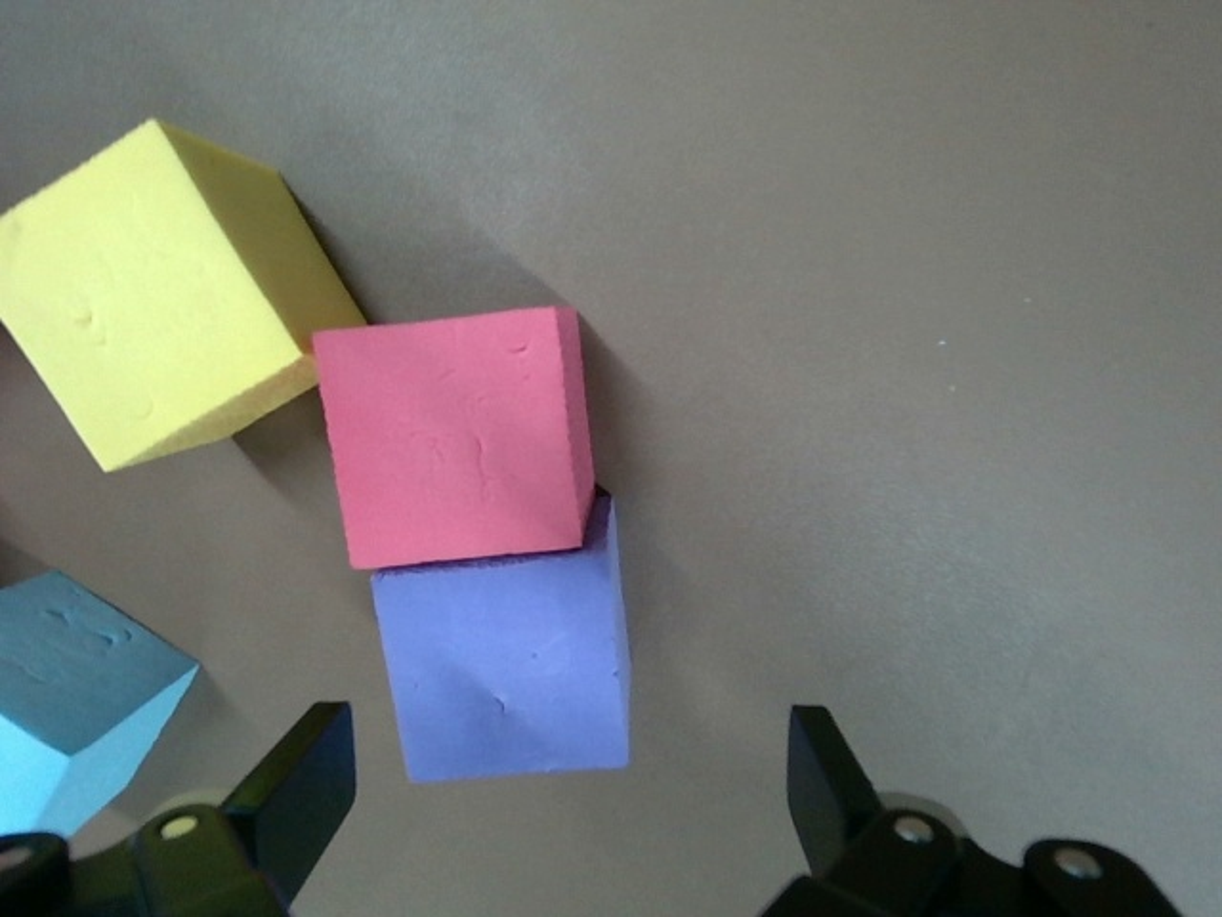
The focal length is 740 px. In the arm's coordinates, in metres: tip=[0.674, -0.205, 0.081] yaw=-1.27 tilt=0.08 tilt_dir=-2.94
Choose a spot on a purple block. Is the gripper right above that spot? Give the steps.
Purple block: pixel (508, 660)
Where the gripper would land: (578, 689)
Offset right in the image ~ -0.017 m
Offset up in the image ~ 0.008 m
Image right, in the arm's axes = (cos(yaw), sin(yaw)) = (cos(-1.27), sin(-1.27)) = (0.296, -0.955)
Image up, in the arm's axes = (-sin(yaw), cos(yaw)) = (0.955, 0.296)
Move = offset right * image right + offset up * image up = -0.017 * (0.296, -0.955) + 0.008 * (0.955, 0.296) = (0.003, 0.019) m
New position = tip + move = (0.674, -0.205) + (0.003, 0.019) = (0.677, -0.186) m
Length of the move = sqrt(0.003**2 + 0.019**2) = 0.019 m
Lined up (within 0.02 m)? 0.019 < 0.02, so yes
